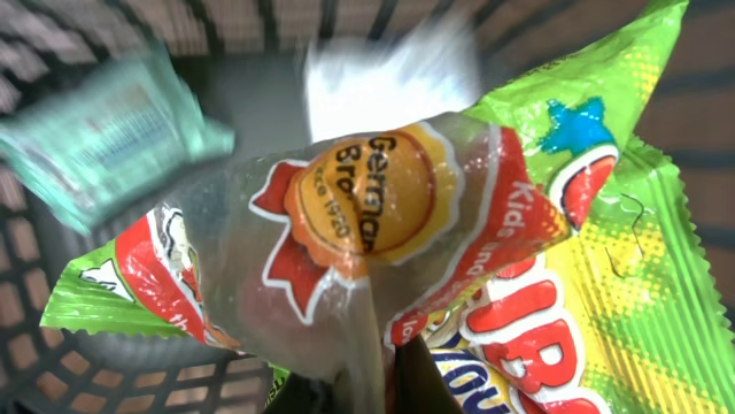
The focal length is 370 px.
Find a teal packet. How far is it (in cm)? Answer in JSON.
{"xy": [95, 145], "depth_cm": 23.4}
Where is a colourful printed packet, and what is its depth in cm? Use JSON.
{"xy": [547, 317], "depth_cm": 12.1}
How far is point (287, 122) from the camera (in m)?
0.28
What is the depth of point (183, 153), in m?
0.25
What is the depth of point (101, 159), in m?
0.24
